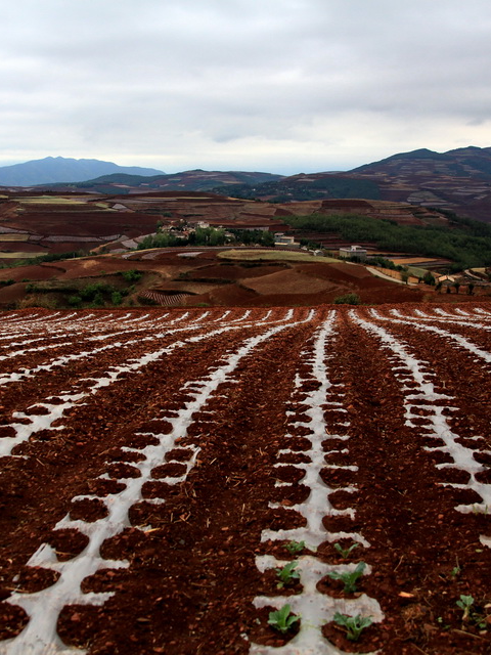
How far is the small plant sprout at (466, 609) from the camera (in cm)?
346.2
